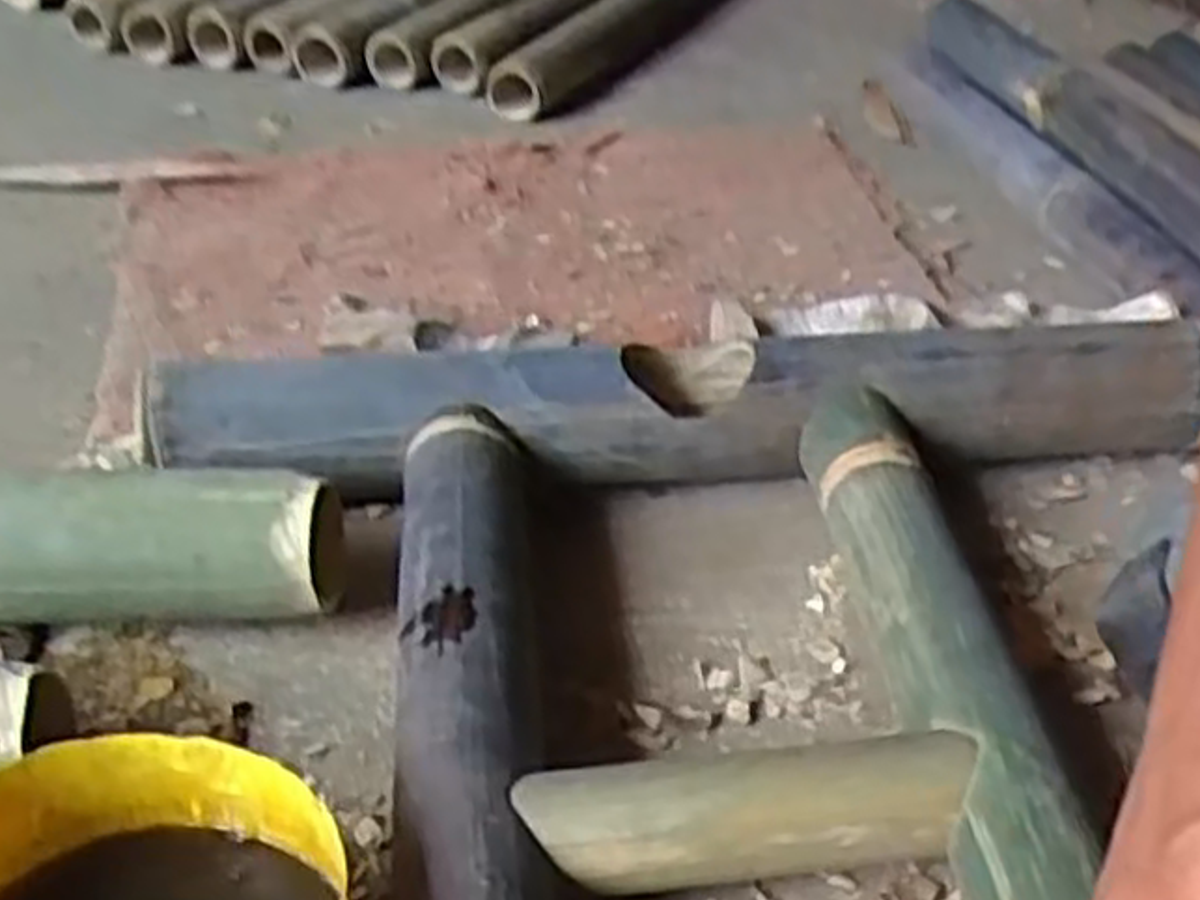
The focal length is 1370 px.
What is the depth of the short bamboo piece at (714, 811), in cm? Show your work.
Opposite edges: (514, 811), (976, 761)
Physical span ≈ 18.9 cm
Apparent span = √((976 − 514)² + (811 − 761)²) = 465 px
Depth = focal length × physical span ÷ apparent span = 1370 × 18.9 ÷ 465 = 55.7 cm
